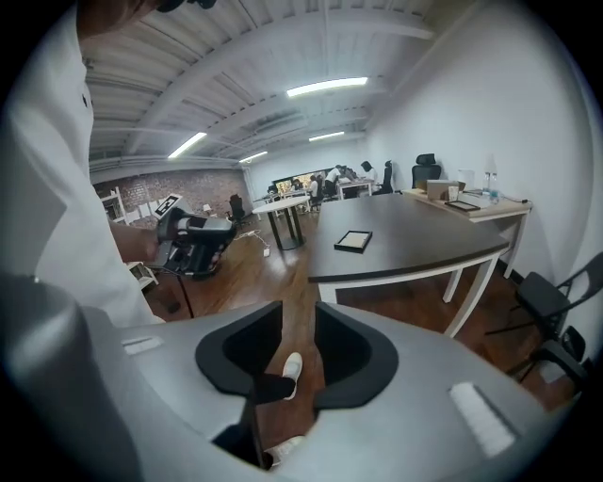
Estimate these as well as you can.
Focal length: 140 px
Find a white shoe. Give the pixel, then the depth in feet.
(293,365), 2 ft
